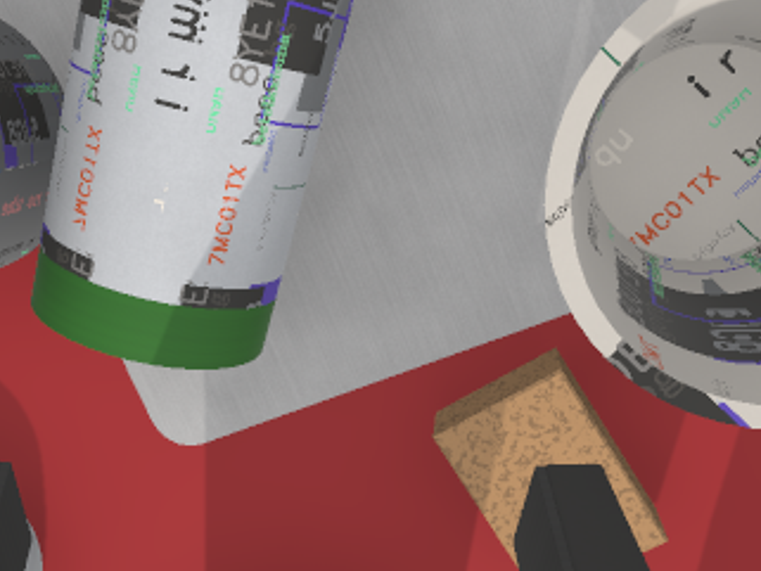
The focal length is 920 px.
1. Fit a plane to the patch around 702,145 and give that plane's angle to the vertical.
90 deg
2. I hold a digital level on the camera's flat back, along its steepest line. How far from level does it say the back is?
14 deg
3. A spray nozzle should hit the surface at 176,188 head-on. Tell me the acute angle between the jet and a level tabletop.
74 deg
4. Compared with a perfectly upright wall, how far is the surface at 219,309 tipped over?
44 deg
